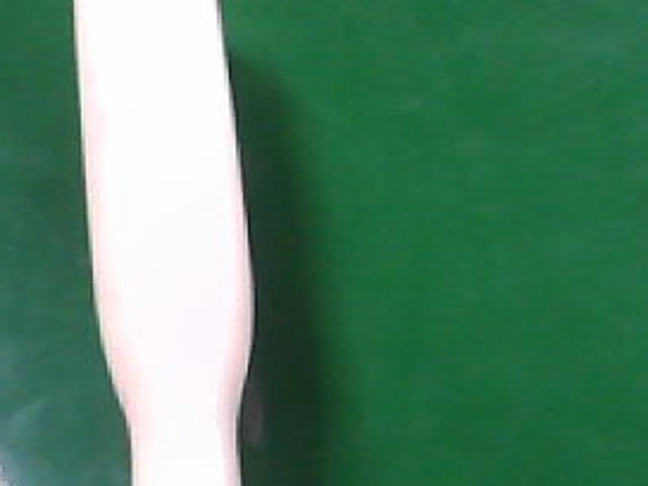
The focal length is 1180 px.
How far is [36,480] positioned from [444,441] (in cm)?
10.9

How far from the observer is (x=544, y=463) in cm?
31.4

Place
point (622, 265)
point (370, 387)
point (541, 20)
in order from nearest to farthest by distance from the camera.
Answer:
point (370, 387) < point (622, 265) < point (541, 20)

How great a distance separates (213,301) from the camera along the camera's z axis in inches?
10.73

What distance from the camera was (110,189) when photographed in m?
0.291

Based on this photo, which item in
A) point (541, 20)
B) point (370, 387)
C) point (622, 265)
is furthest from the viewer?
point (541, 20)

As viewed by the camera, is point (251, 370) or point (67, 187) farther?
point (67, 187)

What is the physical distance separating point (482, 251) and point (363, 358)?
49mm

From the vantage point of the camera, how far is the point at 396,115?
37.1 centimetres

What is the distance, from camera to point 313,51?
383 mm

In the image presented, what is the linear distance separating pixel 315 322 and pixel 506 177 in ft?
0.245

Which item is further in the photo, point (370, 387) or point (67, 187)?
point (67, 187)

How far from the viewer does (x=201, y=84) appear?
0.305 m

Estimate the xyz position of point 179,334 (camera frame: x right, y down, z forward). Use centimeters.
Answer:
(-3.3, 2.1, 26.6)

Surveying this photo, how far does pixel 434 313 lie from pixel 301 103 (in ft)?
0.270

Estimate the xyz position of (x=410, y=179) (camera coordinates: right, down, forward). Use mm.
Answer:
(26, -19, 359)

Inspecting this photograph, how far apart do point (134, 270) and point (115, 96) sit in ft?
0.172

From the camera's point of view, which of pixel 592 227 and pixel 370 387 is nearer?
pixel 370 387

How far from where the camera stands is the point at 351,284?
0.339 metres

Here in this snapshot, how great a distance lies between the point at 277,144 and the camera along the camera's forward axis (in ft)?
1.196

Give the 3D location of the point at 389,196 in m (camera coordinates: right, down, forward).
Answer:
(0.019, -0.014, 0.355)

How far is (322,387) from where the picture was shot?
32.3cm

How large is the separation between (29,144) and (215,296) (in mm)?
118
